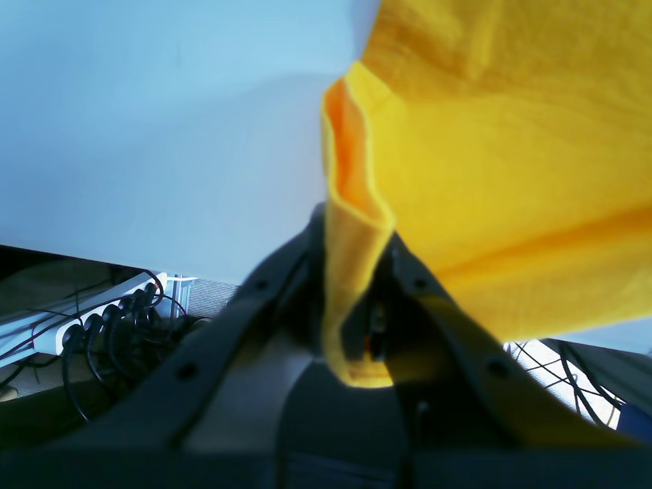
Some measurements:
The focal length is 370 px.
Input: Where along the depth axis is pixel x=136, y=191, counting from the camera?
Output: Around 199 mm
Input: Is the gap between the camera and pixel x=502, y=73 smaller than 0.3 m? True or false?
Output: True
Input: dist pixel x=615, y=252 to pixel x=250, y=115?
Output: Around 183 mm
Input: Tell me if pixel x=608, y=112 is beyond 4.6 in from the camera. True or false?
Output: True
